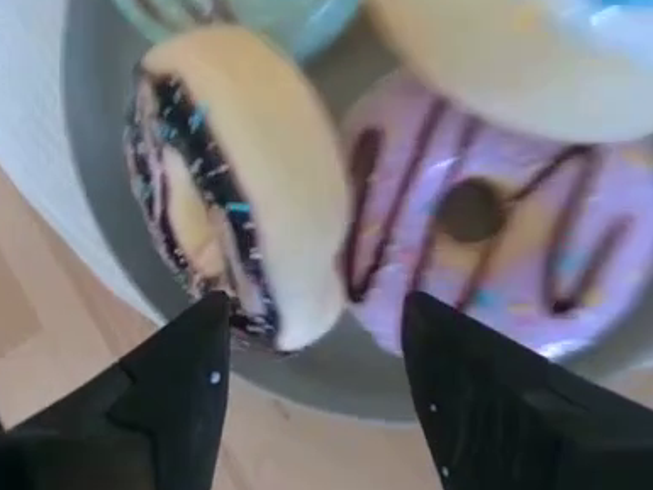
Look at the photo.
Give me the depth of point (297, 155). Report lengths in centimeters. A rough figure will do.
Roughly 11 cm
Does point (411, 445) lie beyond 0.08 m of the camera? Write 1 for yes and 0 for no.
1
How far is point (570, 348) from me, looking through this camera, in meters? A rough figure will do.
Roughly 0.14 m
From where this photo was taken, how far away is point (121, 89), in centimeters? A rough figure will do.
Roughly 17 cm
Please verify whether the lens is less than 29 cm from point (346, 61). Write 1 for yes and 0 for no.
1
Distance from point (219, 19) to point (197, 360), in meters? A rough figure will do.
Roughly 0.10 m
